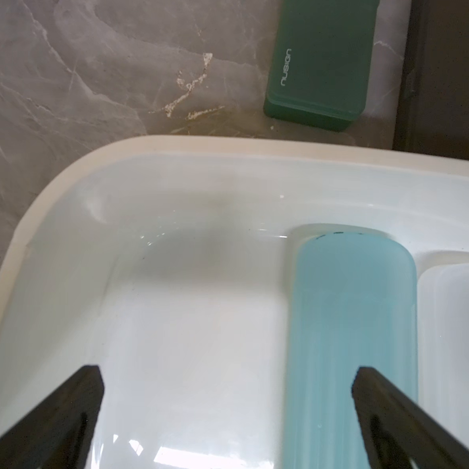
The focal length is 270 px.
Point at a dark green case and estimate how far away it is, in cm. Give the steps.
Pixel: (325, 35)
Edges: (273, 54), (369, 66)
Span in pixels = √((369 − 273)² + (66 − 54)²) = 97 px
Physical span ≈ 6.8 cm
Distance = focal length × physical span / span in pixels = 270 × 6.8 / 97 = 18.9 cm
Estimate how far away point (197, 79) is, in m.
0.210
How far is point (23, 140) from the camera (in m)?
0.199
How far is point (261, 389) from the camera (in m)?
0.177
